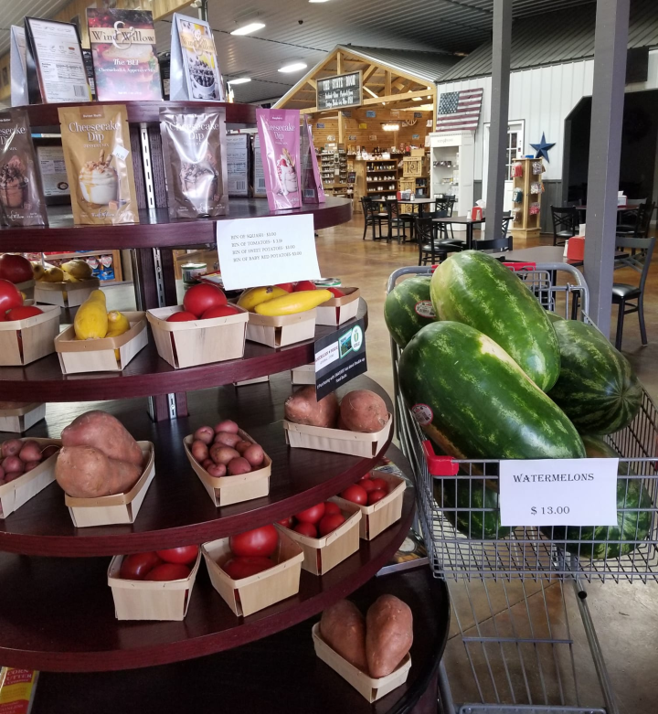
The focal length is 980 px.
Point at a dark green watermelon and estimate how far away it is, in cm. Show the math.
Position in the image: (594, 380)
Opposite edges: (567, 320), (616, 431)
Size in the image = √((616 − 567)² + (431 − 320)²) = 121 px
Real size ≈ 24.5 cm
Depth = focal length × real size / size in the image = 980 × 24.5 / 121 = 198.4 cm
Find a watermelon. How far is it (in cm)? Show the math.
Position in the image: (481, 399)
Opposite edges: (404, 348), (581, 456)
Size in the image = √((581 − 404)² + (456 − 348)²) = 207 px
Real size ≈ 38.6 cm
Depth = focal length × real size / size in the image = 980 × 38.6 / 207 = 182.7 cm
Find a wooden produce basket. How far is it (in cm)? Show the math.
Position in the image: (337, 439)
Opposite edges: (286, 436), (386, 442)
Size in the image = √((386 − 286)² + (442 − 436)²) = 100 px
Real size ≈ 19.4 cm
Depth = focal length × real size / size in the image = 980 × 19.4 / 100 = 190.1 cm
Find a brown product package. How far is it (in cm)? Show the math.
Position in the image: (99, 164)
Opposite edges: (89, 105), (110, 223)
Size in the image = √((110 − 89)² + (223 − 105)²) = 120 px
Real size ≈ 21.0 cm
Depth = focal length × real size / size in the image = 980 × 21.0 / 120 = 171.5 cm
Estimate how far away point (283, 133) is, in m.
1.87
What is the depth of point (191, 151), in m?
1.76
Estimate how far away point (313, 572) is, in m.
1.88
